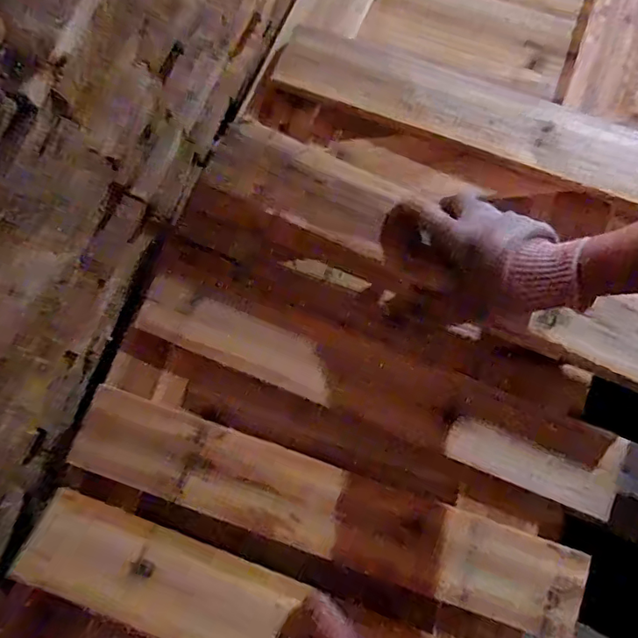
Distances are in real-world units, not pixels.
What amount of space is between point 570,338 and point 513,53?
1.269ft

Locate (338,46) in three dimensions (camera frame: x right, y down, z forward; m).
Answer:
(0.023, -0.320, 0.605)

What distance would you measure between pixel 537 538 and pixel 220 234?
46.1cm

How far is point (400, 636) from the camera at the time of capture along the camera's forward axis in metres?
0.52

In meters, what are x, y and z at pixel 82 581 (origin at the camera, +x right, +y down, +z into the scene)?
(-0.217, 0.240, 0.491)

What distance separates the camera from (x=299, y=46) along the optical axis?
600 millimetres

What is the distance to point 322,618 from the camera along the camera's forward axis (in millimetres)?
476

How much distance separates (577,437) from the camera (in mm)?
550

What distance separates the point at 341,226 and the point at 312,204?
3.8 centimetres

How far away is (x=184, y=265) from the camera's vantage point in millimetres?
580

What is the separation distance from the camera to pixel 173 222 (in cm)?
58.4

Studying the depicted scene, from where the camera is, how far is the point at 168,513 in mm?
528

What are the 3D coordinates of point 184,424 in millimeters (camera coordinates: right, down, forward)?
(-141, 110, 555)

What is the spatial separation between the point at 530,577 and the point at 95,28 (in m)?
0.60

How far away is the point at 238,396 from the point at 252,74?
1.235 ft

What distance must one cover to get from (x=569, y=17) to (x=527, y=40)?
2.34 inches

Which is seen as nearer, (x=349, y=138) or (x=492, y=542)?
(x=492, y=542)

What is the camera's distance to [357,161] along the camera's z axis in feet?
1.93

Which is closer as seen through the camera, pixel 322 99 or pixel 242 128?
pixel 242 128

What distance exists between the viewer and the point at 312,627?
1.545 feet
